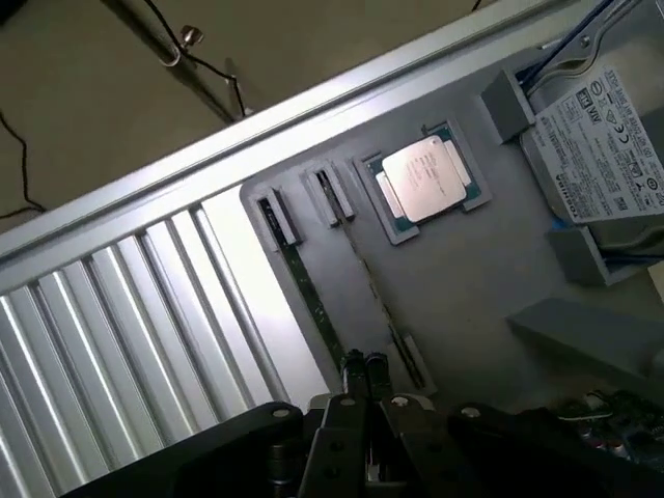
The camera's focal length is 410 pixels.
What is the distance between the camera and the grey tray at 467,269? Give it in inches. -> 9.7in.
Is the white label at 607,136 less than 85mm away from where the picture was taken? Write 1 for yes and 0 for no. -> 0
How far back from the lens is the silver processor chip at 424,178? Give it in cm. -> 23.4cm.
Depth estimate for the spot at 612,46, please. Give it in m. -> 0.147m.
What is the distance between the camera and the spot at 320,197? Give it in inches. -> 9.0in.
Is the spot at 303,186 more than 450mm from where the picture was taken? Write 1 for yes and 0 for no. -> 0
